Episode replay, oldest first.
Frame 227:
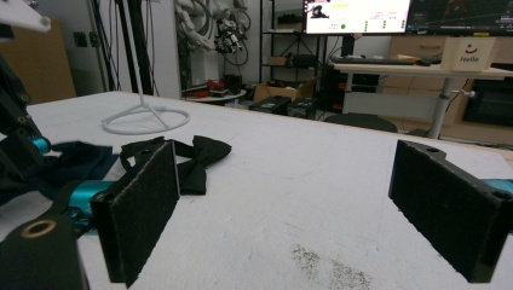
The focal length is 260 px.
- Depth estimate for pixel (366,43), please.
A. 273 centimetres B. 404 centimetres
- A. 273 centimetres
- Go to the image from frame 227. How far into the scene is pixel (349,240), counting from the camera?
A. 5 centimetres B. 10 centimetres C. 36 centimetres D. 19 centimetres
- D. 19 centimetres
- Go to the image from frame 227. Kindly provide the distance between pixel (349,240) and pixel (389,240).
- 3 centimetres
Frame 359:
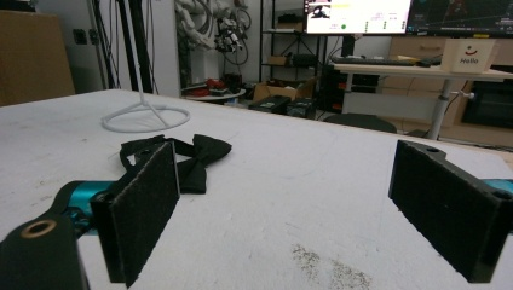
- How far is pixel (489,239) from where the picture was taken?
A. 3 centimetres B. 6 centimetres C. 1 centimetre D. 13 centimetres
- B. 6 centimetres
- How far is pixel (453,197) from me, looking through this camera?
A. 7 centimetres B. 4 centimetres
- A. 7 centimetres
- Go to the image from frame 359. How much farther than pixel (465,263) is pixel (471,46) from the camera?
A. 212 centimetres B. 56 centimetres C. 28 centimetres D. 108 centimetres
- D. 108 centimetres
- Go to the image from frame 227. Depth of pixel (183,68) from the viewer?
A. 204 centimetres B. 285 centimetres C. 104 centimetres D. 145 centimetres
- B. 285 centimetres
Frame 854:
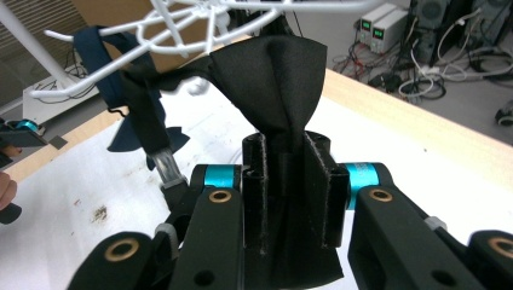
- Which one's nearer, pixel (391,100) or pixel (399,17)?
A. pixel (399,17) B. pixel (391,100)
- B. pixel (391,100)
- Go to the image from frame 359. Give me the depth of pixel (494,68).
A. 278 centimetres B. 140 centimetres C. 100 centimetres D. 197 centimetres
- D. 197 centimetres
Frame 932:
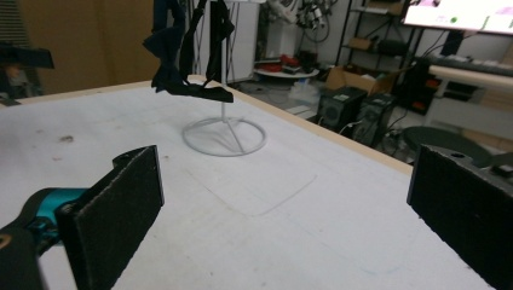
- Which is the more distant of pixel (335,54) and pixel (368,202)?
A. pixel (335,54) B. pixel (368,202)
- A. pixel (335,54)
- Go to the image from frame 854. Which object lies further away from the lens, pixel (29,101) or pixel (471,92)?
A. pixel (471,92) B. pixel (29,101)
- B. pixel (29,101)
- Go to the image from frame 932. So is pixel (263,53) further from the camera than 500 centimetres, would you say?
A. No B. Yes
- A. No
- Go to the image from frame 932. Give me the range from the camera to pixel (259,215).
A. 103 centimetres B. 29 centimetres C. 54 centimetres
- B. 29 centimetres
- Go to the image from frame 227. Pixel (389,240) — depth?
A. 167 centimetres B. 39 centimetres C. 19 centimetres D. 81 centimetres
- C. 19 centimetres
